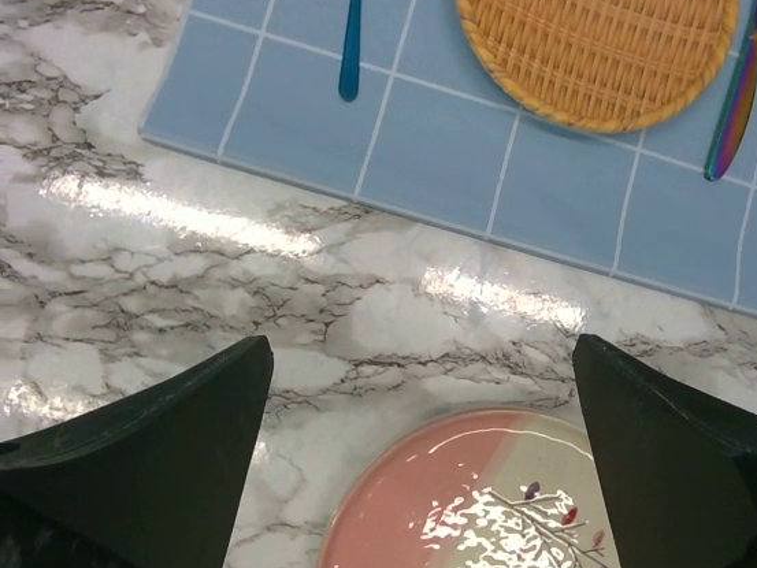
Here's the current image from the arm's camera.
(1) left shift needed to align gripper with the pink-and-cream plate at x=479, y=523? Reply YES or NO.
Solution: NO
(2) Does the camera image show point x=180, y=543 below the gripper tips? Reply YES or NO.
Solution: YES
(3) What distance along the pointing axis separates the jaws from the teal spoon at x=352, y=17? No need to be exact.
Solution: 25 cm
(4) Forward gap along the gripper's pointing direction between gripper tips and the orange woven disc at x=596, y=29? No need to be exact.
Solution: 25 cm
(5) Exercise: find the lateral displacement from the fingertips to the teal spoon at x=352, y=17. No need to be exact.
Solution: Left 5 cm
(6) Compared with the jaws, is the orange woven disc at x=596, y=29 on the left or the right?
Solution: Right
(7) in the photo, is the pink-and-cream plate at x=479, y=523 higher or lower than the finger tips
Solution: Lower
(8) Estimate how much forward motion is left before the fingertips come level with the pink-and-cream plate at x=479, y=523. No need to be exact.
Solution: 1 cm
